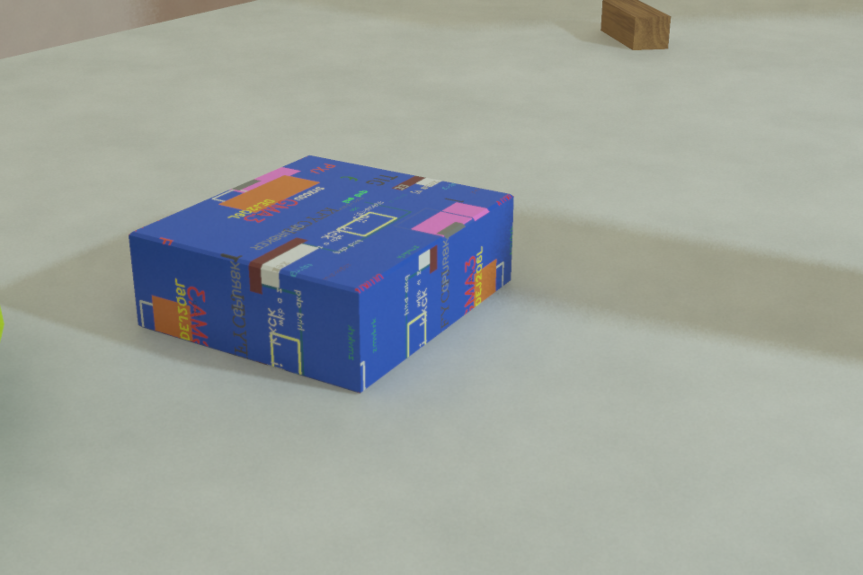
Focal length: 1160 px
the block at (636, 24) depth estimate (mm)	612
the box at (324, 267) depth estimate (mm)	274
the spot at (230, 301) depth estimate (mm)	284
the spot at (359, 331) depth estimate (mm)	266
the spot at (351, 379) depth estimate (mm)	273
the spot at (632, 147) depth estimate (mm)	456
